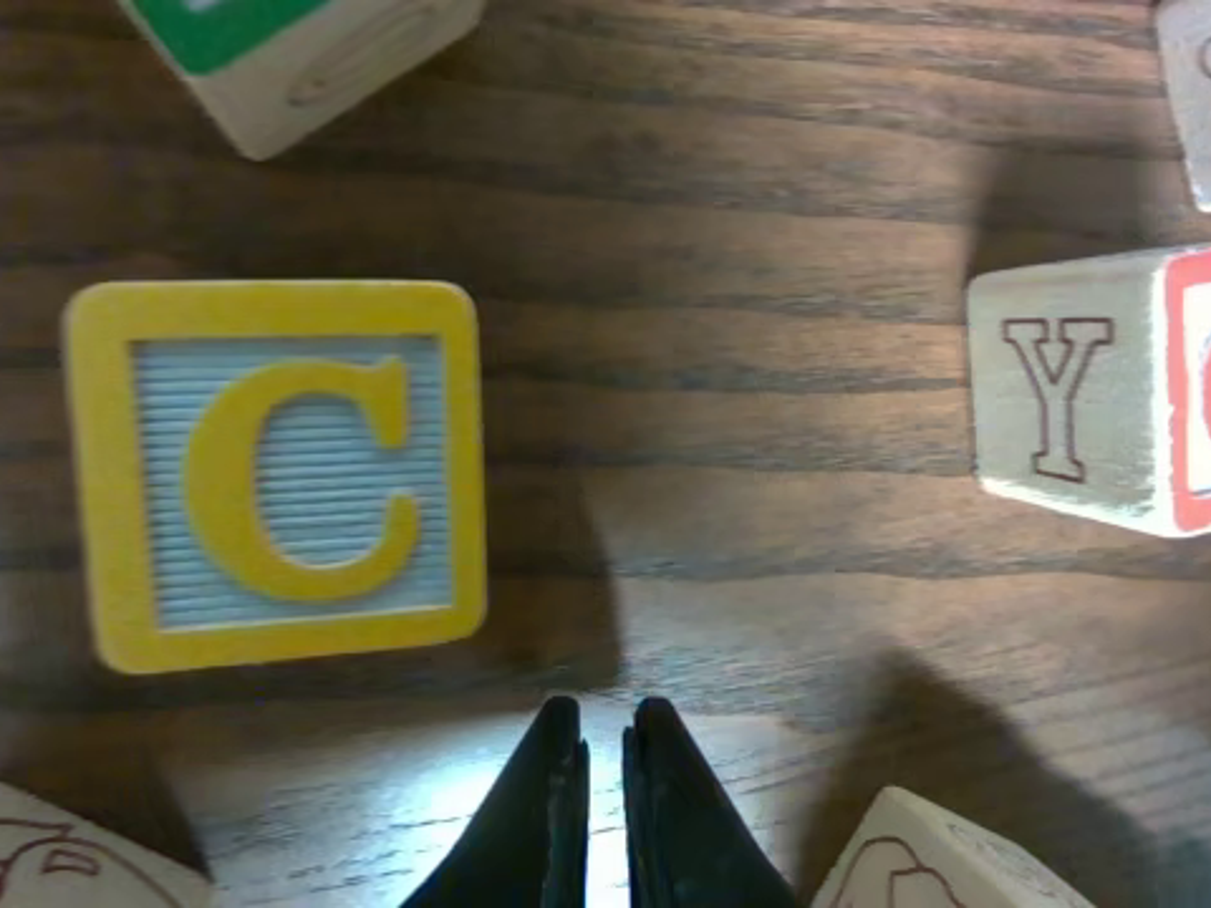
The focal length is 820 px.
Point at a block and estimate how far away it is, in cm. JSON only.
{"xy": [1174, 364], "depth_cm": 8.4}
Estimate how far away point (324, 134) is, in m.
0.09
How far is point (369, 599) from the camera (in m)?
0.07
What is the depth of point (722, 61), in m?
0.10
